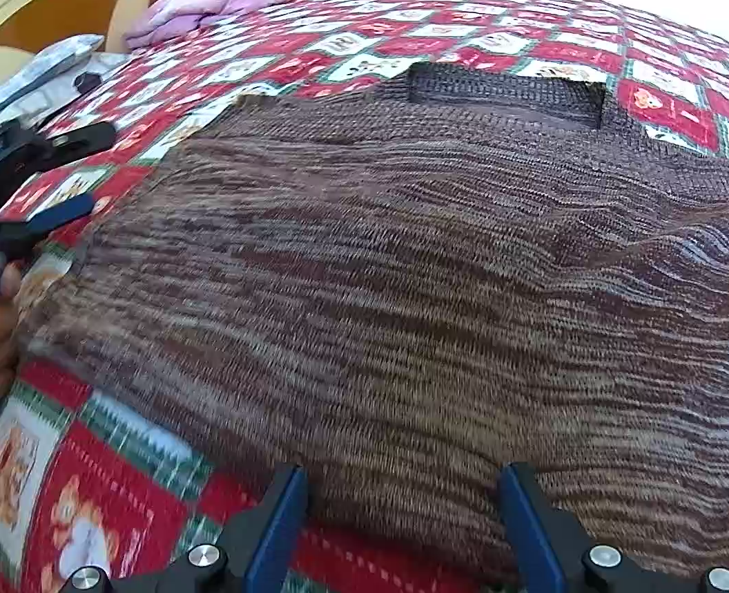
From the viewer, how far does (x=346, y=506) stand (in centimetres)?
10.6

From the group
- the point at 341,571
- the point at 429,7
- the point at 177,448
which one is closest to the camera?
the point at 341,571

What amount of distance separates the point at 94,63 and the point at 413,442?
1119mm

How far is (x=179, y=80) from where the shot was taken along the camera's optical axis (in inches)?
18.24

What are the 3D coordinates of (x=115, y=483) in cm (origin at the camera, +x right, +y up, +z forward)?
(-9.0, -6.1, 12.0)

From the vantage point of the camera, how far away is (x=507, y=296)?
5.30 inches

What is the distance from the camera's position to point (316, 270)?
15.4 centimetres

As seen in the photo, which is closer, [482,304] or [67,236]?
[482,304]

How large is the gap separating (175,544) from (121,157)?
31.5 cm

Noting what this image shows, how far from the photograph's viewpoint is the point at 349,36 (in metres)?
0.46

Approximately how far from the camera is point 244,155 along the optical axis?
226 mm

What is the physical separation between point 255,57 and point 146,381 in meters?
0.46

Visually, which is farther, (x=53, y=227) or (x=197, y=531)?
(x=53, y=227)

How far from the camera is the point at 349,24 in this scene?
513 millimetres

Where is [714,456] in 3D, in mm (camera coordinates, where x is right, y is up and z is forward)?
(101, -42, 85)

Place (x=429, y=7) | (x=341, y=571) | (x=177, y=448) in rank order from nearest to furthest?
(x=341, y=571)
(x=177, y=448)
(x=429, y=7)

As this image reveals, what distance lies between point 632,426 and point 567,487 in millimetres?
28

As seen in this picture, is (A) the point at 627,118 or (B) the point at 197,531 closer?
(B) the point at 197,531

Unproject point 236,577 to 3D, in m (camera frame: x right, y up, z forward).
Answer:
(-0.026, -0.051, 0.064)

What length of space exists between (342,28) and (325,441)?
0.56 m

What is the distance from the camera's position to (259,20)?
73.4 cm

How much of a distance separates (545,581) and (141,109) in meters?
0.53

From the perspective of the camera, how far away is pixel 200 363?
0.14 metres
